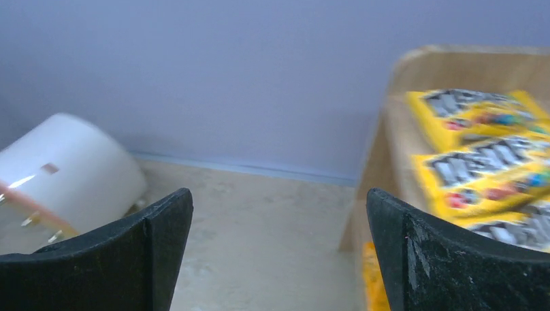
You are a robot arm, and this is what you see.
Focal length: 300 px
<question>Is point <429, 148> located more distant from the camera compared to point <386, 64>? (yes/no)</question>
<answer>No</answer>
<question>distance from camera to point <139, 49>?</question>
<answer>60.7 centimeters.</answer>
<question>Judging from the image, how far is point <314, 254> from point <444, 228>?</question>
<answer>Straight line: 58.3 centimeters.</answer>
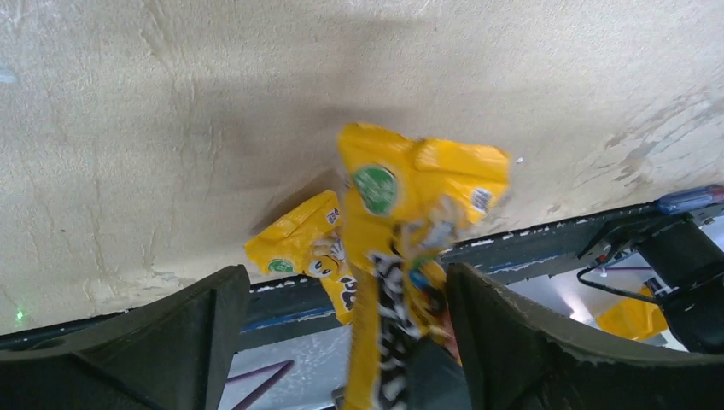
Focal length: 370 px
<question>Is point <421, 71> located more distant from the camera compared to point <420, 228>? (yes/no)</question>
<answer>Yes</answer>
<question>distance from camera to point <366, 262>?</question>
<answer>13.0 centimeters.</answer>
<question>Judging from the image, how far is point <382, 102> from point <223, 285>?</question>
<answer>Straight line: 10.2 centimeters.</answer>
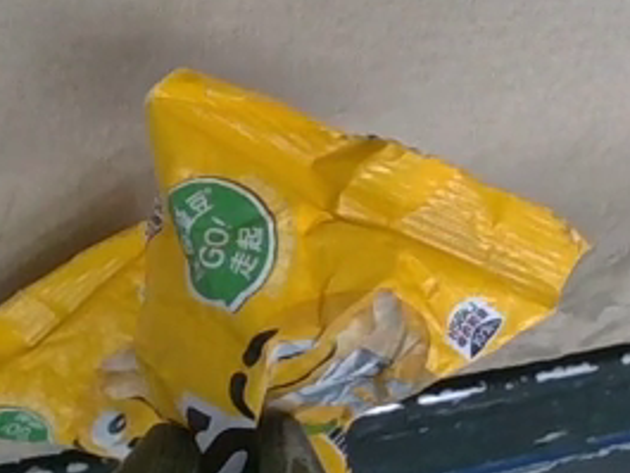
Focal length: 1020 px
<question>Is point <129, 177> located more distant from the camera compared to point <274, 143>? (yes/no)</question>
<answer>Yes</answer>
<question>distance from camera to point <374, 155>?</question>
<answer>13.5 centimeters.</answer>
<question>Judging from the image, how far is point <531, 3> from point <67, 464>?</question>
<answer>Straight line: 17.3 centimeters.</answer>
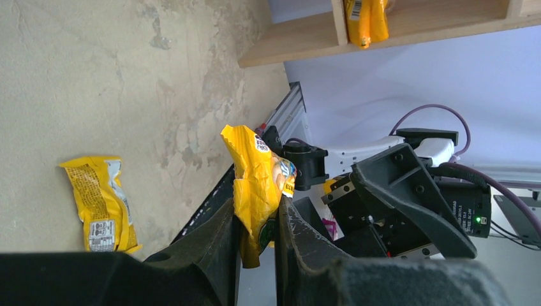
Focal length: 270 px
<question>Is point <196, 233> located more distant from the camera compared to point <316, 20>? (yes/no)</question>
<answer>No</answer>
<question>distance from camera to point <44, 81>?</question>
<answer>26.4 centimeters.</answer>
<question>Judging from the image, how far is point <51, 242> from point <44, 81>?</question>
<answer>Straight line: 16.0 centimeters.</answer>
